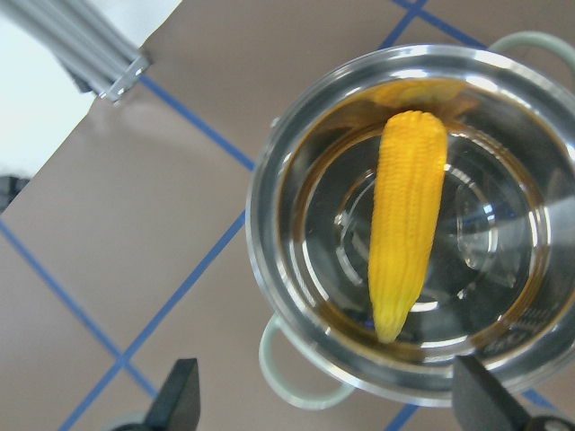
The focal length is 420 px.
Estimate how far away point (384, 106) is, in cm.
31.7
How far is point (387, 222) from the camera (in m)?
0.307
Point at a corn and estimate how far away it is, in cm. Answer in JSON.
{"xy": [414, 138], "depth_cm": 31.1}
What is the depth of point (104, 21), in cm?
41.5
